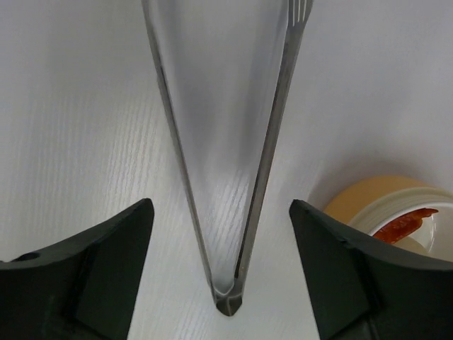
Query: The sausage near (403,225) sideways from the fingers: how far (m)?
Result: right: 0.120
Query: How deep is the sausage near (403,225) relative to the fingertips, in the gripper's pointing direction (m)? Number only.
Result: 0.011
